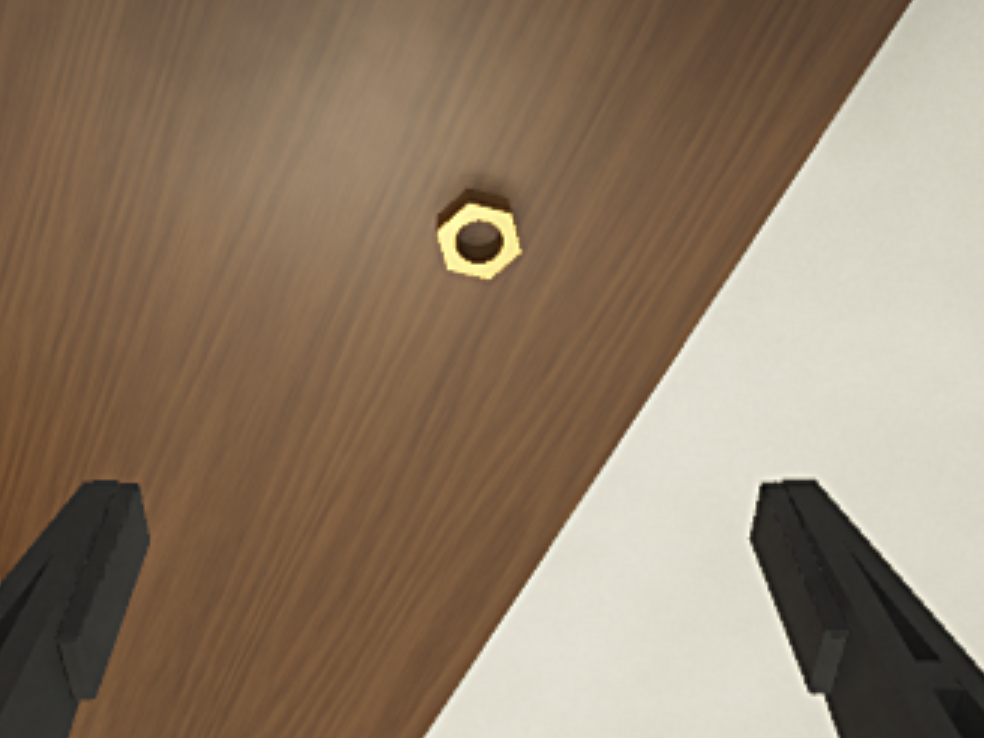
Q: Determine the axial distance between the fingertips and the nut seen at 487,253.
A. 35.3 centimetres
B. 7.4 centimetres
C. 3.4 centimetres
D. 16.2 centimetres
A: B
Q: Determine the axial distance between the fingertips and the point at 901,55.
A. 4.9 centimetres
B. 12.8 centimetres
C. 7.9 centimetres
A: C
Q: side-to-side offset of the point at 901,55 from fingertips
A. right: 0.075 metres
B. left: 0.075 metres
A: A
